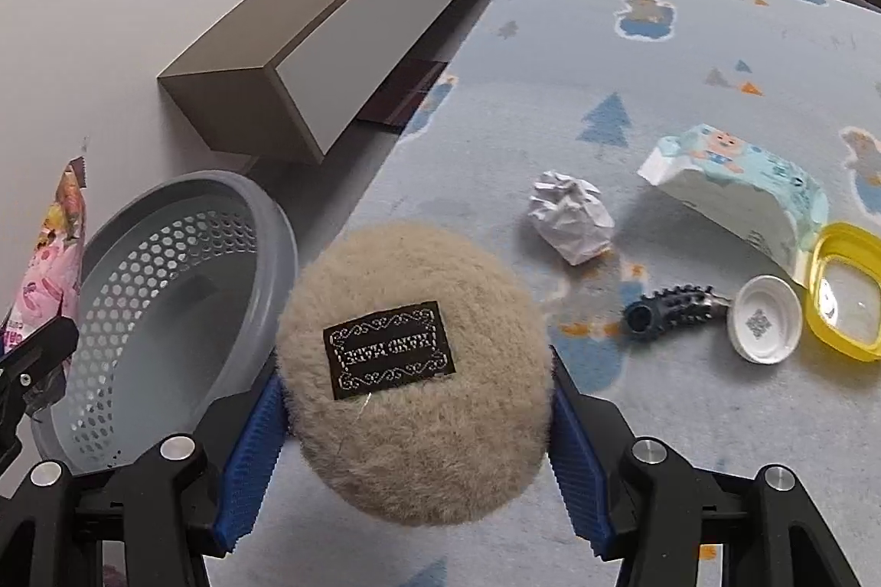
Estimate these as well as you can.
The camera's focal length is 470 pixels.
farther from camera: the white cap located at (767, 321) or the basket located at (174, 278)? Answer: the basket
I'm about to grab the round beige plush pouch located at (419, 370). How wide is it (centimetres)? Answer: 5.8cm
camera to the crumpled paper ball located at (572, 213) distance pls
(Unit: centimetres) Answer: 22.4cm
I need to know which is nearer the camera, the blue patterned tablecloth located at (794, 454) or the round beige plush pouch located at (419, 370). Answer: the round beige plush pouch
